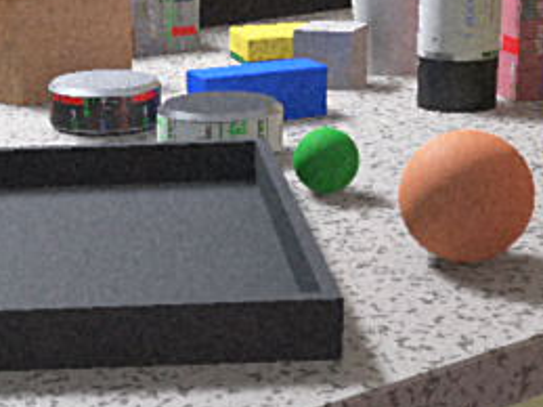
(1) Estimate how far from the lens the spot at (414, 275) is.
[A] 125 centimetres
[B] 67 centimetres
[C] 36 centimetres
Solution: B
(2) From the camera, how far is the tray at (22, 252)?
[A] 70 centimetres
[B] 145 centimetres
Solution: A
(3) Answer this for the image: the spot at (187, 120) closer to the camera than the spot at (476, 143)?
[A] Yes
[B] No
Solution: B
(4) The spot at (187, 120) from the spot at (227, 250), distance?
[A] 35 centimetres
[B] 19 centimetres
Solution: B
